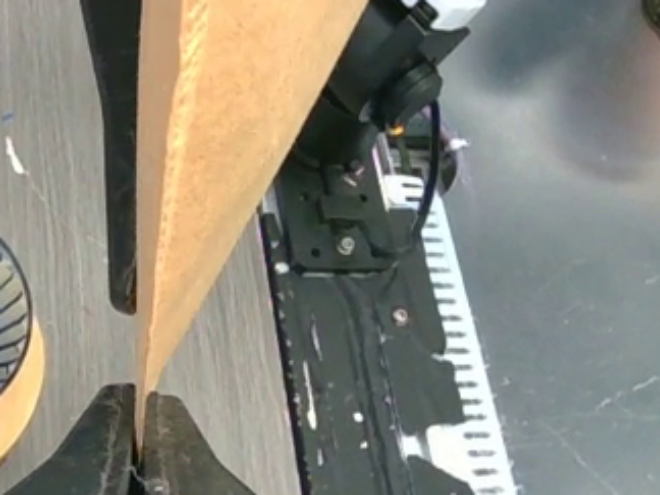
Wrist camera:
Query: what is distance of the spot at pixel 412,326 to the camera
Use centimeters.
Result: 56.4 centimeters.
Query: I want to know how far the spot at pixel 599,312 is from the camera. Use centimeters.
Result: 63.0 centimeters.
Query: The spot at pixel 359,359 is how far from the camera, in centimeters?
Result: 54.1 centimeters.
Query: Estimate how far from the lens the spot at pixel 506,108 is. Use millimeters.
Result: 688 millimeters.
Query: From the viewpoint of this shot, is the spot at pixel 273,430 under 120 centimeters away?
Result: Yes.
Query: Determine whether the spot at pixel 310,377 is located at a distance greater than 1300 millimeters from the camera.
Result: No.
